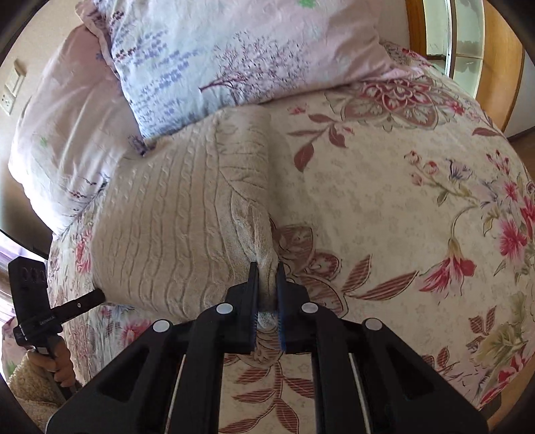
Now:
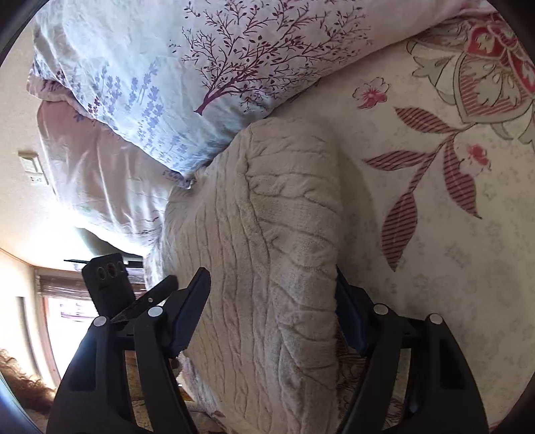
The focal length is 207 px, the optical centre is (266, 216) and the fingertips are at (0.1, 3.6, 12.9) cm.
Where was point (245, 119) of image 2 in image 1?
[222, 107]
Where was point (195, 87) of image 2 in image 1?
[210, 74]
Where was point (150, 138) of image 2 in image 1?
[150, 96]
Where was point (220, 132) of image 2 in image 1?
[202, 109]
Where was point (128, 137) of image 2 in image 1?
[130, 90]
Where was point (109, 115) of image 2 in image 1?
[131, 66]
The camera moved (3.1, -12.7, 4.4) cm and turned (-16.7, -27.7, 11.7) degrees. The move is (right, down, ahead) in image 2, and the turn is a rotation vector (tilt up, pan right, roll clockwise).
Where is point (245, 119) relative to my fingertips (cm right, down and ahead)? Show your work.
In image 1: (222, 107)
Lens distortion: too large to triangulate
Estimated depth ≈ 15.5 cm
Right of the camera ≈ -1.7 cm
Down from the camera ≈ -8.0 cm
Offset = (right, down, depth) - fingertips = (-1.7, -8.0, 15.5) - (0.1, 3.6, 12.9) = (-1.8, -11.6, 2.6) cm
Would closing now pinch that exact spot? no
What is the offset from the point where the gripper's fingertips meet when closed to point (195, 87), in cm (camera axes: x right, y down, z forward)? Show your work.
In image 1: (210, 74)
Lens distortion: too large to triangulate
Estimated depth ≈ 11.7 cm
Right of the camera ≈ -4.9 cm
Down from the camera ≈ -9.0 cm
Offset = (right, down, depth) - fingertips = (-4.9, -9.0, 11.7) - (0.1, 3.6, 12.9) = (-5.0, -12.6, -1.2) cm
Would closing now pinch that exact spot? no
